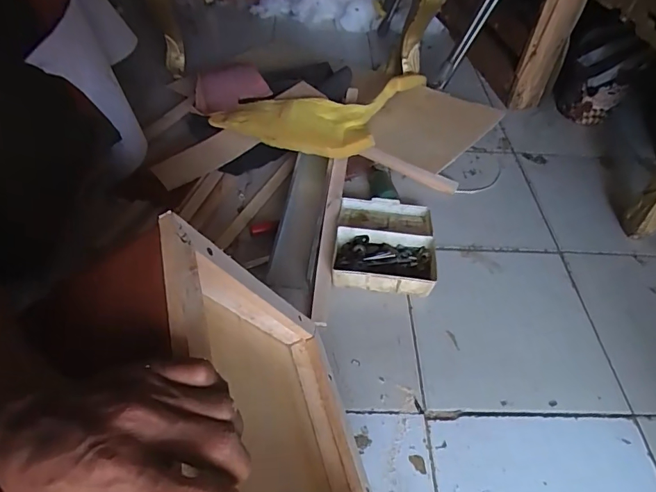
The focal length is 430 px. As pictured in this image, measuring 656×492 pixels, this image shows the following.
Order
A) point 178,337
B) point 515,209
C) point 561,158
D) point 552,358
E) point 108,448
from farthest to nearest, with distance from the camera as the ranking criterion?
point 561,158 > point 515,209 > point 552,358 > point 178,337 > point 108,448

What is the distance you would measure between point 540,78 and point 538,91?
34 millimetres

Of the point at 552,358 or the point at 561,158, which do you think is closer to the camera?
the point at 552,358

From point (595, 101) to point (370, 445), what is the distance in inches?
39.34

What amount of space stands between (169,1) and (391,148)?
559 mm

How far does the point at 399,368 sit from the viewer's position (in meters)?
0.641

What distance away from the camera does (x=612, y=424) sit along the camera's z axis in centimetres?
60.4

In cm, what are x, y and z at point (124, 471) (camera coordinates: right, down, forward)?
(-9.8, 10.9, 20.9)

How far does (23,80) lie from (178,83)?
0.434m

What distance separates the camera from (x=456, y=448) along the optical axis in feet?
1.878

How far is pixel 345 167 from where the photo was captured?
849mm

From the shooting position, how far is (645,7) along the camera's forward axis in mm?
817

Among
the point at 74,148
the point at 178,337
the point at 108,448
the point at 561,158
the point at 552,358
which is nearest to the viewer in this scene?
the point at 108,448

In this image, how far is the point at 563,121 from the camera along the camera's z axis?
1.129 metres

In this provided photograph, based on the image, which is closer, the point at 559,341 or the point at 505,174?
the point at 559,341

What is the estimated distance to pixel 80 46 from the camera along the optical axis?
57.6cm

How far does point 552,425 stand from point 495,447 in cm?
9.2

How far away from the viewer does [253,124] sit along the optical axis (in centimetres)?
83.5

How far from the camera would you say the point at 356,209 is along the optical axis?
826 millimetres

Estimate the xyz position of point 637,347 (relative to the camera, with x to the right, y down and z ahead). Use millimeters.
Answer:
(487, 160, 683)

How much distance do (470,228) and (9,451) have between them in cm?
75.5

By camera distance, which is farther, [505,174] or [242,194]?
[505,174]

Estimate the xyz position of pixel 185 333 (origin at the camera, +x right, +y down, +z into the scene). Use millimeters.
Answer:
(-96, 60, 294)
